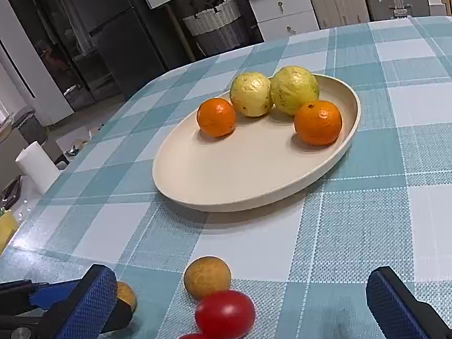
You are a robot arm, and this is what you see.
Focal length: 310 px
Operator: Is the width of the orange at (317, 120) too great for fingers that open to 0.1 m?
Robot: No
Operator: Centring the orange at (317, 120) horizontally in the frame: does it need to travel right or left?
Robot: left
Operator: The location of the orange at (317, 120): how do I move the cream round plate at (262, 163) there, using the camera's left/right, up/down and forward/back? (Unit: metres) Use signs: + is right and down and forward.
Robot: +0.041, -0.032, -0.033
